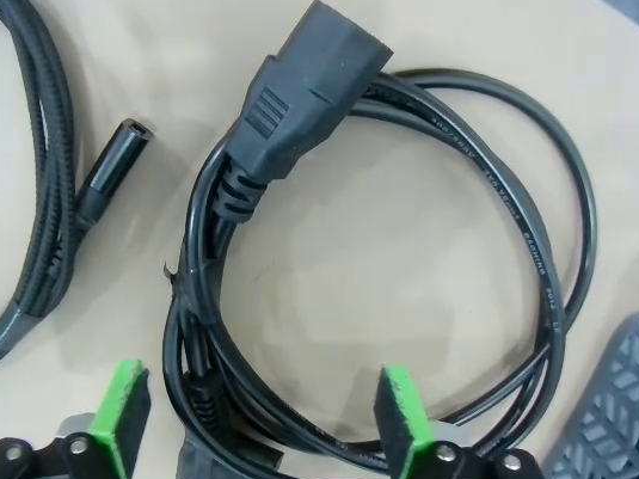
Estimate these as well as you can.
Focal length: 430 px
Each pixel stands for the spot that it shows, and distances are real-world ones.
Query: How far is it from pixel 229,274 over to pixel 350,411?
Result: around 7.5 centimeters
Query: depth check: pixel 350,411 beyond pixel 202,409? Reply YES or NO.
Result: YES
Query: Between pixel 220,421 and pixel 202,409, what's the distance?
Result: around 1.0 centimeters
